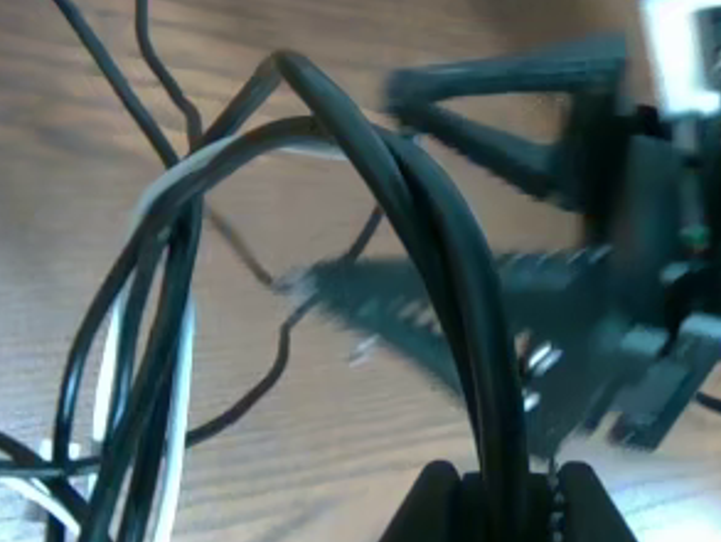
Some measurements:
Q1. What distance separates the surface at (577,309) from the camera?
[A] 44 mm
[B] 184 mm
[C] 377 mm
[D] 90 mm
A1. B

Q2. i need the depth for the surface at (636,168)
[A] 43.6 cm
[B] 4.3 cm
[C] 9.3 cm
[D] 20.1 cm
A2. D

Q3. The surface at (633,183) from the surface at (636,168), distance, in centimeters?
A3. 0.5 cm

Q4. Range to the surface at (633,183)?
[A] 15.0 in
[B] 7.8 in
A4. B

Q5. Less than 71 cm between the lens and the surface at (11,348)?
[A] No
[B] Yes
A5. B

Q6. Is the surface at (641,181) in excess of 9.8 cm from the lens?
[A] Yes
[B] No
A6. A

